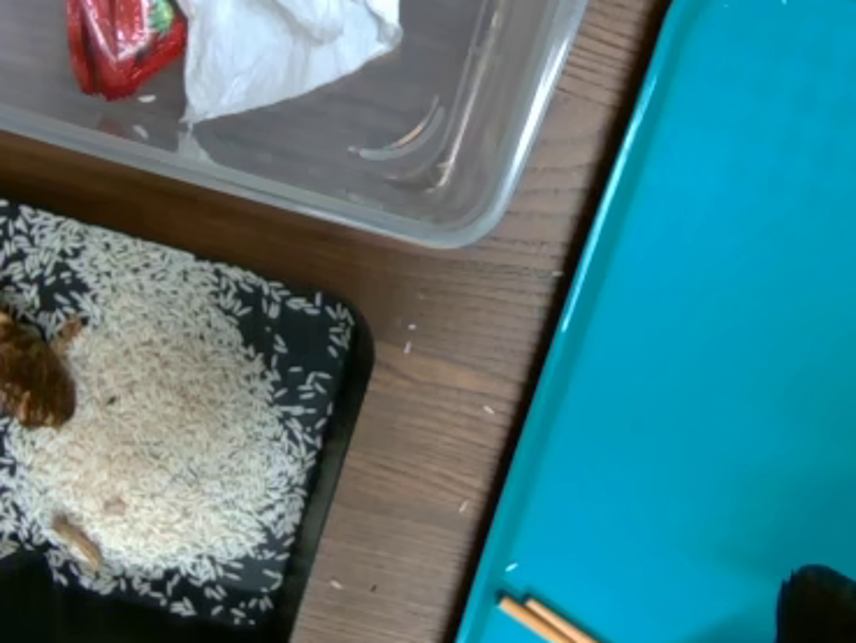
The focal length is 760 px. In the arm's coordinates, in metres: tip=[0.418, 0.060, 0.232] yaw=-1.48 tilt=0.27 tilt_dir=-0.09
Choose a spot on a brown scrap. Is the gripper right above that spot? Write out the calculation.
Brown scrap: at (15, 367)
Where the gripper would land: (393, 301)
Gap right in the picture ~ -0.154 m
Gap up in the picture ~ -0.024 m
Picture right, in the arm's axes = (cos(yaw), sin(yaw)) = (cos(-1.48), sin(-1.48)) = (0.091, -0.996)
Picture up, in the arm's axes = (-sin(yaw), cos(yaw)) = (0.996, 0.091)
Move = gap right * picture right + gap up * picture up = -0.154 * (0.091, -0.996) + (-0.024) * (0.996, 0.091) = (-0.038, 0.151) m
New position = tip + move = (0.418, 0.060) + (-0.038, 0.151) = (0.380, 0.211) m
Distance to move = sqrt((-0.038)**2 + 0.151**2) = 0.156 m
Lined up (within 0.02 m)? 0.156 >= 0.02, so no
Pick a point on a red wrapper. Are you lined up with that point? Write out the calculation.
Red wrapper: at (128, 26)
Where the gripper would land: (393, 301)
Gap right in the picture ~ -0.098 m
Gap up in the picture ~ 0.107 m
Picture right, in the arm's axes = (cos(yaw), sin(yaw)) = (cos(-1.48), sin(-1.48)) = (0.091, -0.996)
Picture up, in the arm's axes = (-sin(yaw), cos(yaw)) = (0.996, 0.091)
Move = gap right * picture right + gap up * picture up = -0.098 * (0.091, -0.996) + 0.107 * (0.996, 0.091) = (0.098, 0.107) m
New position = tip + move = (0.418, 0.060) + (0.098, 0.107) = (0.516, 0.167) m
Distance to move = sqrt(0.098**2 + 0.107**2) = 0.145 m
Lined up (within 0.02 m)? 0.145 >= 0.02, so no
